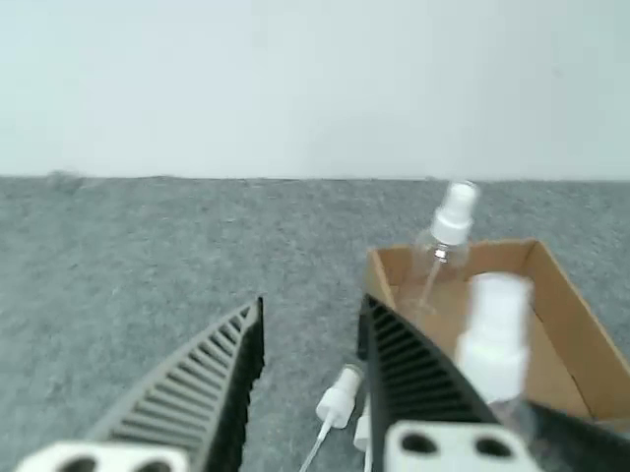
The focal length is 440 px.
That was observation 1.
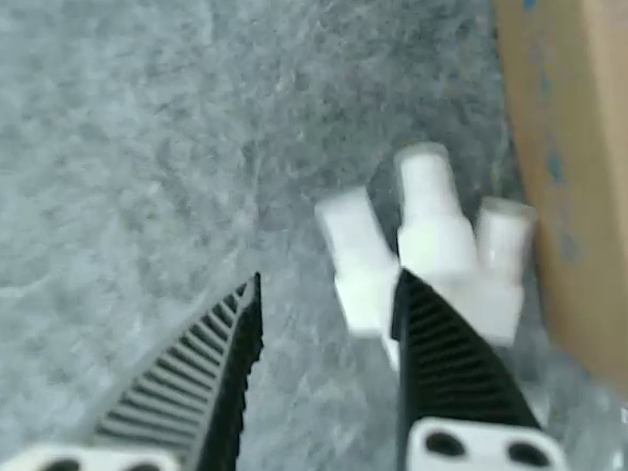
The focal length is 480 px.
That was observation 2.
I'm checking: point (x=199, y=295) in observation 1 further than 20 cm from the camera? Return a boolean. true
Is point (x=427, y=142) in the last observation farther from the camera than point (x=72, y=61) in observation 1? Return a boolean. false
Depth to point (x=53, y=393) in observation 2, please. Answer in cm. 16.7
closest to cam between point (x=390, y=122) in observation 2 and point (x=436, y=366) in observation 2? point (x=436, y=366) in observation 2
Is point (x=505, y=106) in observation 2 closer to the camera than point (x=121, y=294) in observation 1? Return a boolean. true
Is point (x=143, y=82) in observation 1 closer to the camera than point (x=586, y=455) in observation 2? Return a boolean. false
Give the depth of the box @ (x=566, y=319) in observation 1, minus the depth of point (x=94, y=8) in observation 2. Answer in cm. 17.3
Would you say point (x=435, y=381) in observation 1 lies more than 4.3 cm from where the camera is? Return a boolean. true
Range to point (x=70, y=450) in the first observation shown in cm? 7.0
